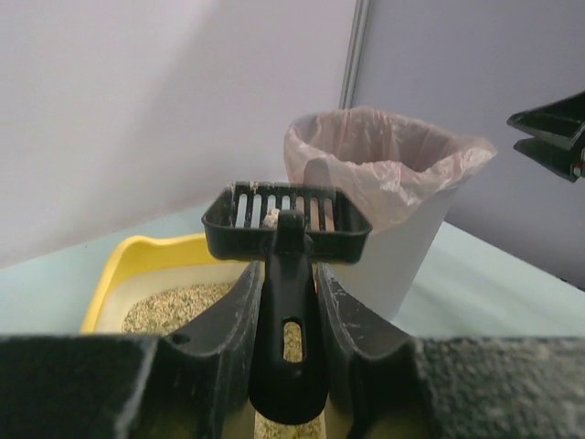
the surface at (88, 133) depth value = 584 mm
straight-line distance the surface at (79, 76) to the surface at (88, 133) = 89 mm
the surface at (194, 65) camera distance = 657 mm
camera range to the surface at (505, 232) = 824 mm
point-to-point distance the surface at (425, 76)–the surface at (63, 194) = 795 mm
